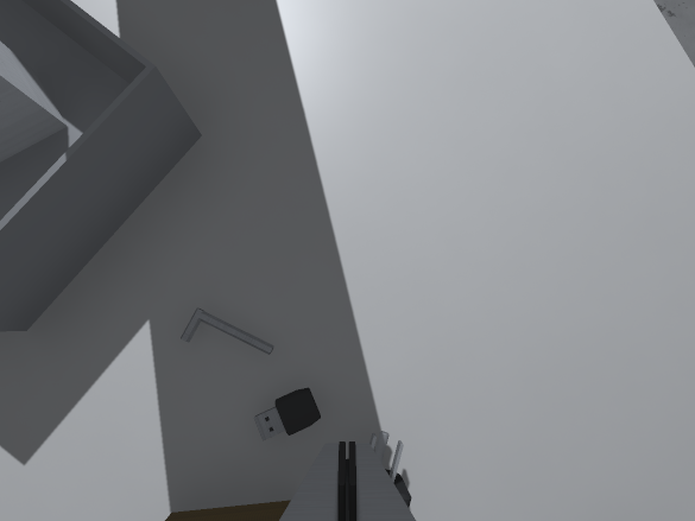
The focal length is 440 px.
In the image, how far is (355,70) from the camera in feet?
0.814

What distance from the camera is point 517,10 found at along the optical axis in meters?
0.258

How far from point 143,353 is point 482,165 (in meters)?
0.204

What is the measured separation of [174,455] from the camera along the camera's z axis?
215 millimetres

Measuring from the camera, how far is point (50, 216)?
181 mm

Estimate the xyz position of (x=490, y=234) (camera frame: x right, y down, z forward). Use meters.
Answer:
(0.078, -0.014, 0.238)

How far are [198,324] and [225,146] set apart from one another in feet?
0.312

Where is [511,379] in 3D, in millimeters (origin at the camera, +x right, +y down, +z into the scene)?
(86, 62, 228)

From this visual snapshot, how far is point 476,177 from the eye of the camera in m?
0.242

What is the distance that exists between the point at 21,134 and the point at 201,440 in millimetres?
174

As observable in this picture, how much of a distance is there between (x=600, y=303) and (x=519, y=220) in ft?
0.205

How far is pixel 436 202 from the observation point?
0.785ft

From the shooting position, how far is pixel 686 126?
253 mm

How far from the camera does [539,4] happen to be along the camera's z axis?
25.9cm

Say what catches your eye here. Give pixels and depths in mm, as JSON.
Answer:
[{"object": "plug", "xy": [289, 414], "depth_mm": 212}, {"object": "hex key", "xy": [223, 328], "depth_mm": 221}]
